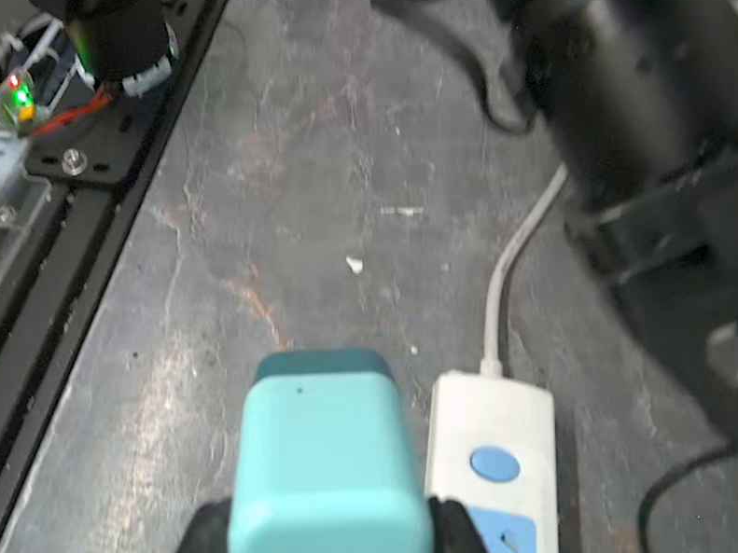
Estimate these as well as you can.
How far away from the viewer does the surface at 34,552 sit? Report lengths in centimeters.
about 29 cm
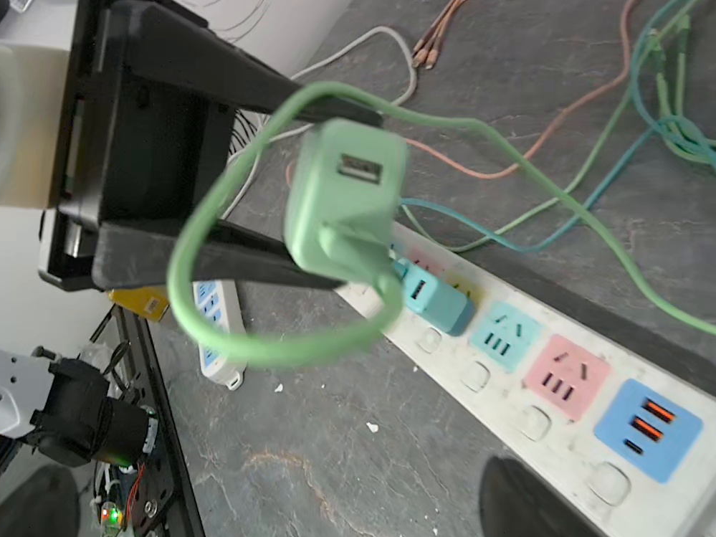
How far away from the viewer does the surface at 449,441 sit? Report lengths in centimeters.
about 36 cm
